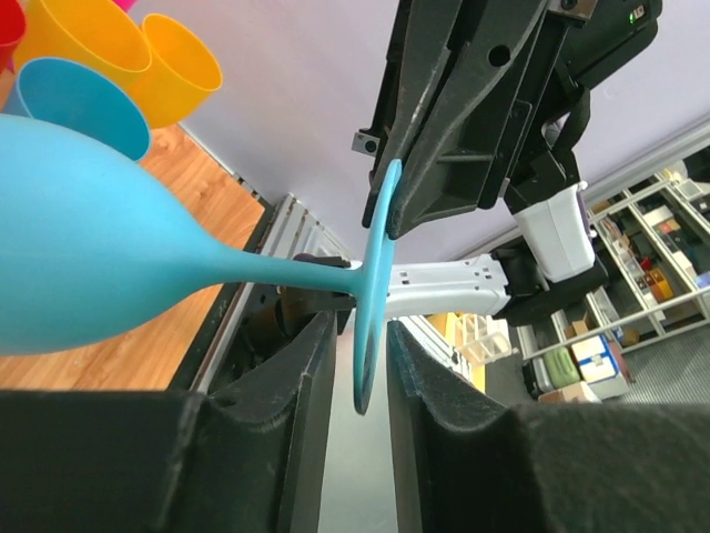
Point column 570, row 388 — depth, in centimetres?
~341.5 centimetres
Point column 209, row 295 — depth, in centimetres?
~51.0 centimetres
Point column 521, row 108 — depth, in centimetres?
~18.4 centimetres
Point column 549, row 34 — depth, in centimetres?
~18.0 centimetres
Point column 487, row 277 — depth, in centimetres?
~50.4 centimetres
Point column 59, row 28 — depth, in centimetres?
~30.0 centimetres
